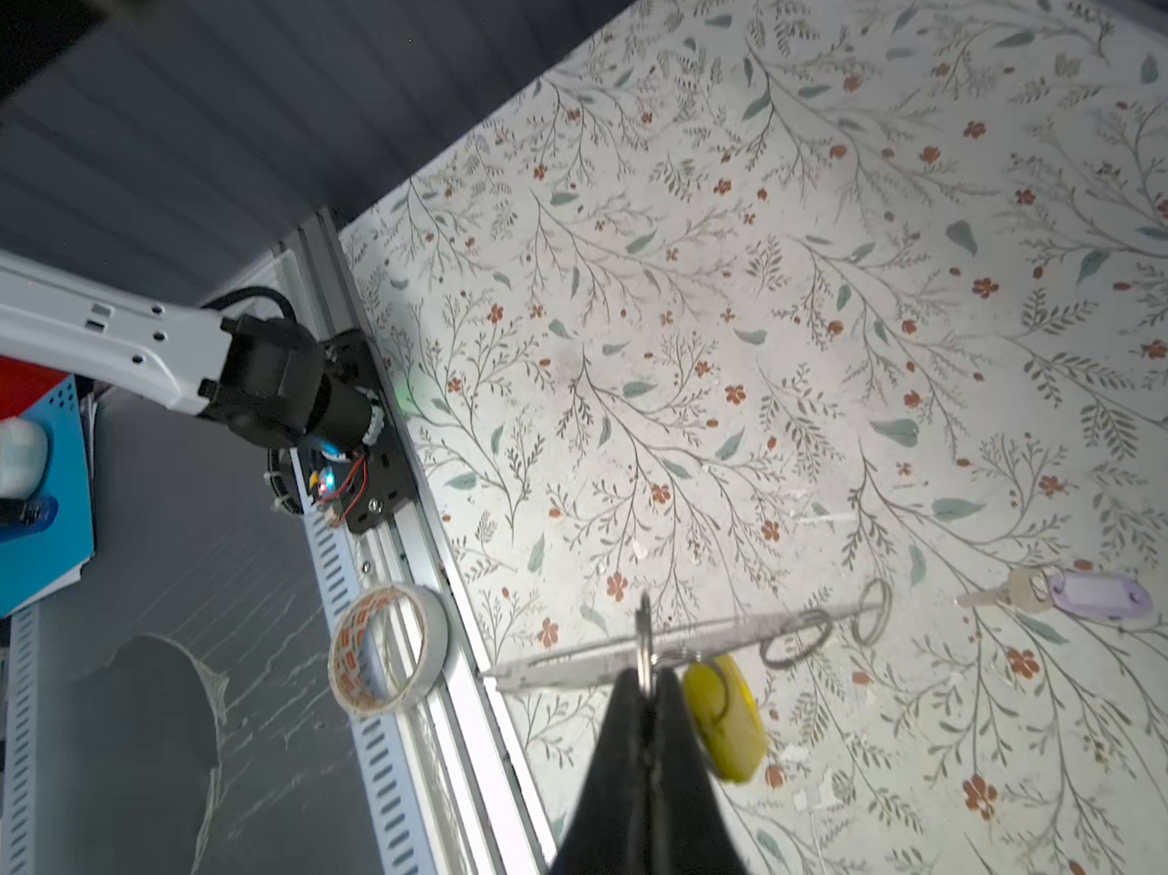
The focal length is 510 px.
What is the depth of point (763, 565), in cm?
36.9
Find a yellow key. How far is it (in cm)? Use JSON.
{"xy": [724, 708], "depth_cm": 9.4}
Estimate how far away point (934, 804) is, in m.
0.301
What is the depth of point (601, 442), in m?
0.437
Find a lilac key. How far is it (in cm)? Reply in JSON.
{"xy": [1105, 596], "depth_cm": 30.3}
